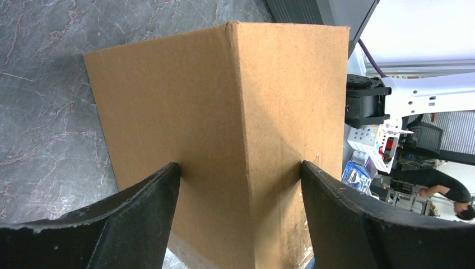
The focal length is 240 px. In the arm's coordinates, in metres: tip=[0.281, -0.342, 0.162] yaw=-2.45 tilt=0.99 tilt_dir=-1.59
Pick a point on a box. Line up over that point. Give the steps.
Box: pixel (220, 96)
Going straight down, the gripper lands at: (238, 165)
Gap right in the image ≈ -0.033 m
Gap up in the image ≈ 0.044 m
Image right, in the arm's axes = (cos(yaw), sin(yaw)) = (cos(-2.45), sin(-2.45)) = (-0.770, -0.638)
Image up, in the arm's axes = (-sin(yaw), cos(yaw)) = (0.638, -0.770)
Move = gap right × image right + gap up × image up = -0.033 × (-0.770, -0.638) + 0.044 × (0.638, -0.770) = (0.053, -0.013) m
Target = tip + move = (0.281, -0.342) + (0.053, -0.013) = (0.334, -0.355) m
Length of the move = √(0.053² + (-0.013)²) = 0.055 m
Lined up to begin with (within 0.02 m)? 0.055 ≥ 0.02, so no
